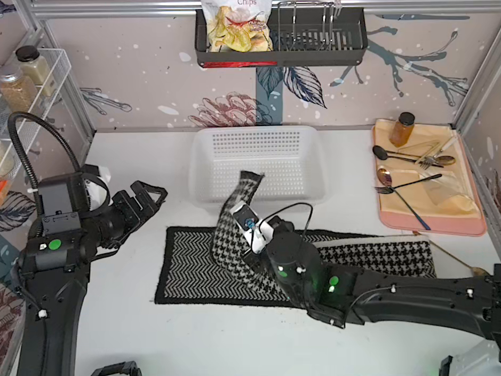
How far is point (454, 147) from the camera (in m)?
1.171
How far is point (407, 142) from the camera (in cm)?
117.7
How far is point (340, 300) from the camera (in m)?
0.570
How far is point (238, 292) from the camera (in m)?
0.892
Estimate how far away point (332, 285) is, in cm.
59.3
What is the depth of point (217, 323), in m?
0.862
